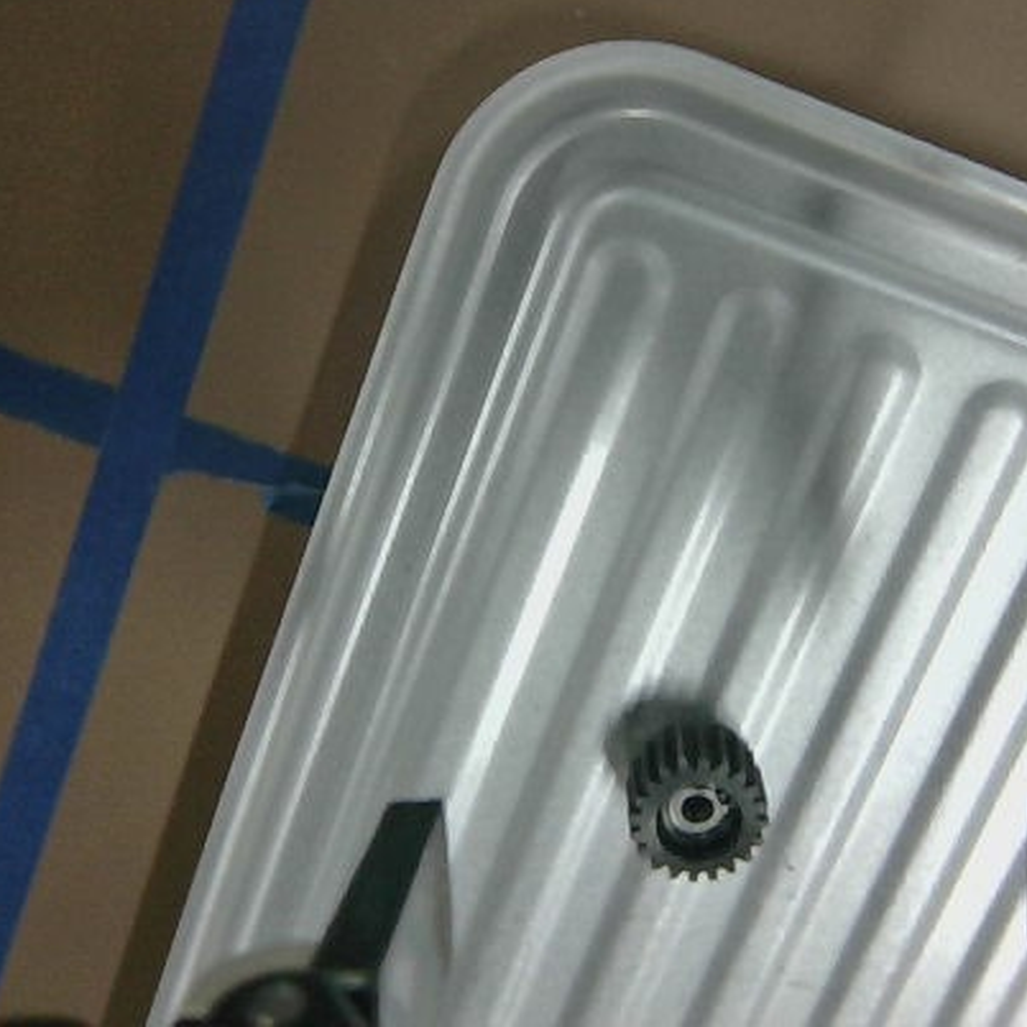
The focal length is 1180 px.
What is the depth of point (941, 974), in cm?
19.7
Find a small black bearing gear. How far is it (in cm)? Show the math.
Pixel: (696, 785)
Edge pixels: (683, 727), (708, 873)
Apparent size = sqrt((708 - 683)^2 + (873 - 727)^2) = 148 px
True size ≈ 2.2 cm
Depth = focal length * true size / apparent size = 1180 * 2.2 / 148 = 17.5 cm
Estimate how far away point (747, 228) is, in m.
0.170
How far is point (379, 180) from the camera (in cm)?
16.9
